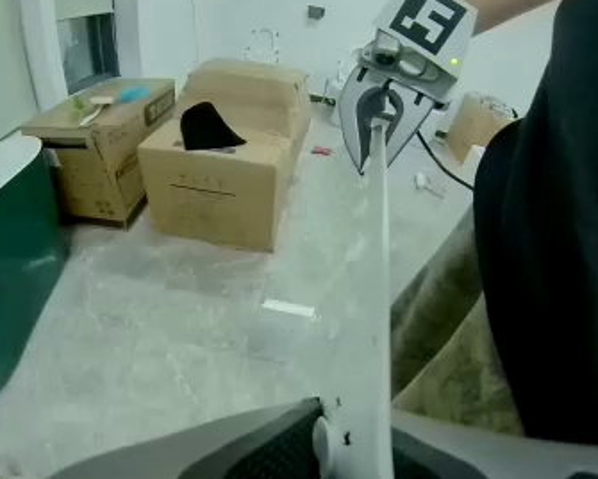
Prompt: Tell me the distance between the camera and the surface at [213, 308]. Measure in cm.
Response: 109.9 cm

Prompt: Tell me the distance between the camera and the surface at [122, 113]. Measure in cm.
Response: 110.7 cm

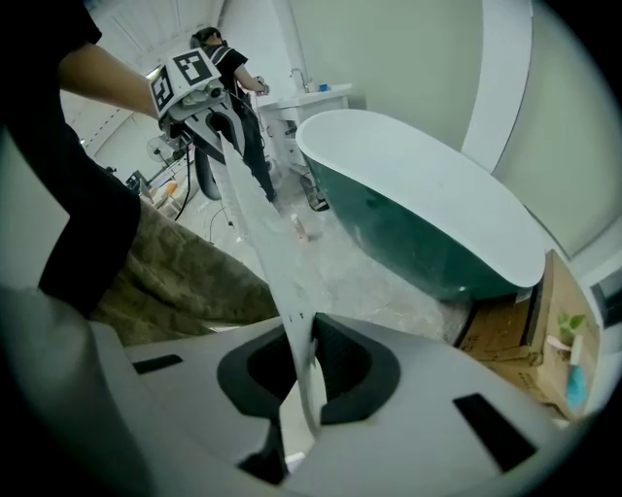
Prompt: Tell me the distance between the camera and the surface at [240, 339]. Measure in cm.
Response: 6.3 cm

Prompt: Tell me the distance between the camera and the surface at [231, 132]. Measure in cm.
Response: 19.3 cm

